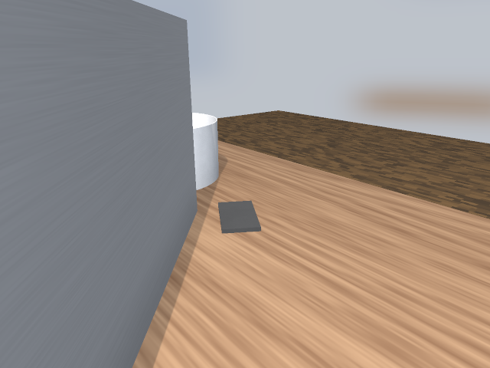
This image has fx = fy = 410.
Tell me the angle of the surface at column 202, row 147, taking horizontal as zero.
approx. 90 degrees
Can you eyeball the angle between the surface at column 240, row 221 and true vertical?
approx. 90 degrees
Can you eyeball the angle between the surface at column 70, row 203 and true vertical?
approx. 0 degrees
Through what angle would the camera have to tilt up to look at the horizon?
approx. 18 degrees
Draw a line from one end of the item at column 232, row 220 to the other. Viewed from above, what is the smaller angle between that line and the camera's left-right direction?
approx. 84 degrees
